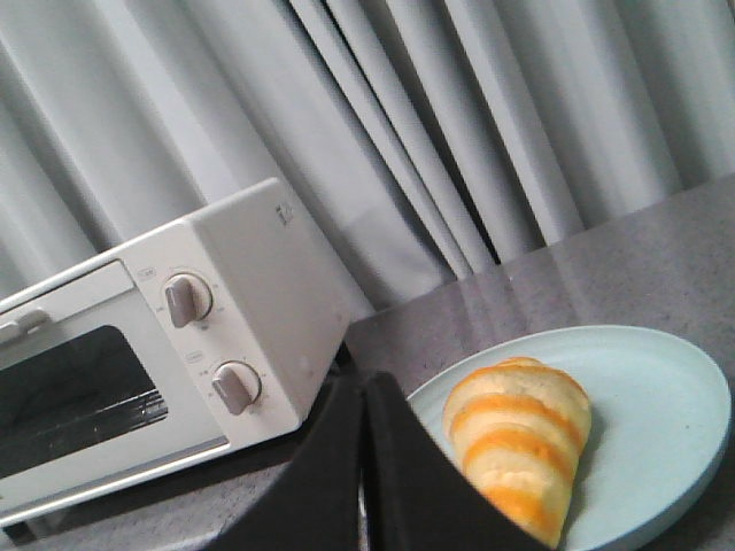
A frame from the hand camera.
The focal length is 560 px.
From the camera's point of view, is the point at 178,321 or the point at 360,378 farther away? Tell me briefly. The point at 360,378.
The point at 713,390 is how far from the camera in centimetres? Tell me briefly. 27.3 cm.
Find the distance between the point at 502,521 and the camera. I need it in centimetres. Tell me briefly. It's about 6.5 cm away.
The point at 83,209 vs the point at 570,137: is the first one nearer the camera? no
